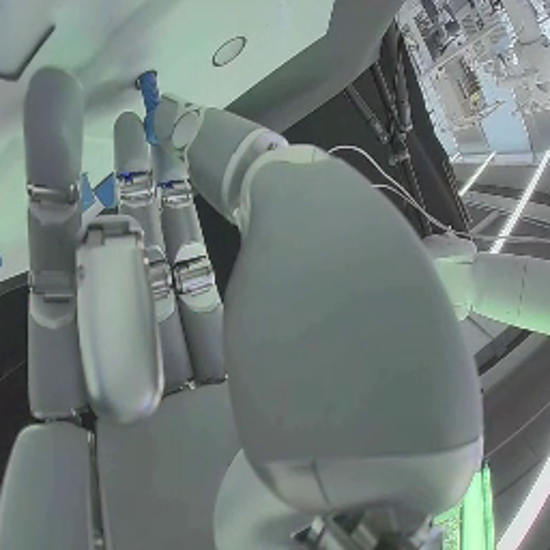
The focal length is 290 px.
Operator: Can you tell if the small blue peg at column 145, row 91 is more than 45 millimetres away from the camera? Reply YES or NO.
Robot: YES
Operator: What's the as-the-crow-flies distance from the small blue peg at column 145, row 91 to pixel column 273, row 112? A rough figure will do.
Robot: Somewhere around 324 millimetres.
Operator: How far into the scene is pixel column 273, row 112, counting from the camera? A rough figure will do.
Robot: About 405 millimetres from the camera.
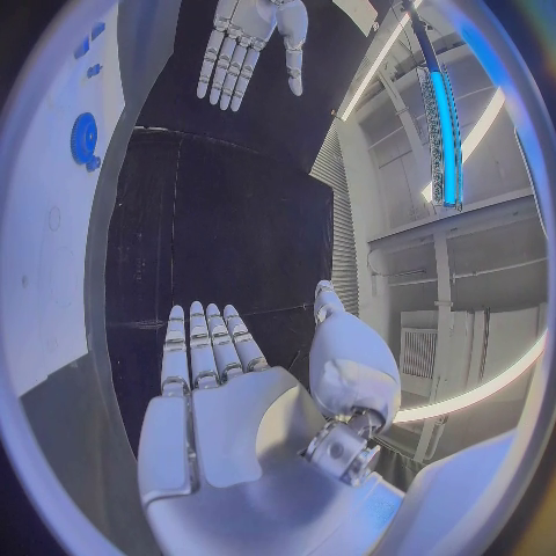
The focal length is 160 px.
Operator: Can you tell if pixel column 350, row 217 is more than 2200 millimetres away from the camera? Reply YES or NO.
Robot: NO
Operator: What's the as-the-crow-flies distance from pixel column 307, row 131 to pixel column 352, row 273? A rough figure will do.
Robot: Somewhere around 1206 millimetres.
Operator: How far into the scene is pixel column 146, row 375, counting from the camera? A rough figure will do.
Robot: About 603 millimetres from the camera.
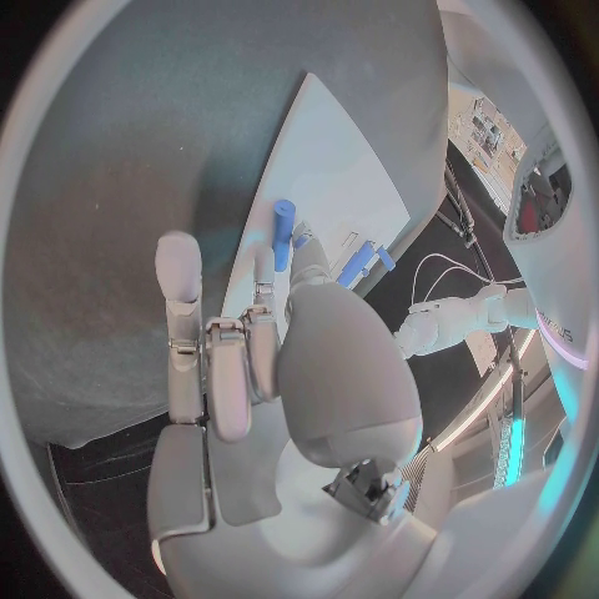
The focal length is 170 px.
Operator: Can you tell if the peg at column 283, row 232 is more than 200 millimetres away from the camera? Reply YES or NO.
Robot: NO
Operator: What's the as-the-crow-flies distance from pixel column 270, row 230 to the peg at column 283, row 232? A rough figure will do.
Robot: Somewhere around 12 millimetres.
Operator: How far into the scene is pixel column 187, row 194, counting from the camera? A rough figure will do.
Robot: About 70 millimetres from the camera.
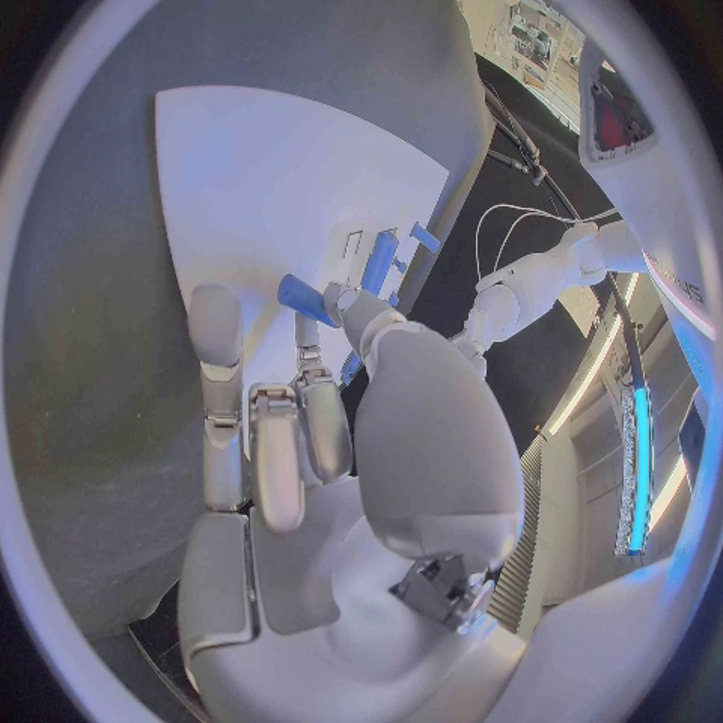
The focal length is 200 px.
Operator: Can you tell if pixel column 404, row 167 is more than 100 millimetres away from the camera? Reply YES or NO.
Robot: YES
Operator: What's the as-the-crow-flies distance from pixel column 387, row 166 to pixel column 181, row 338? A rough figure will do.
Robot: Somewhere around 185 millimetres.
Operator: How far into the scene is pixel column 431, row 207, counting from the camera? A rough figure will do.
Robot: About 299 millimetres from the camera.
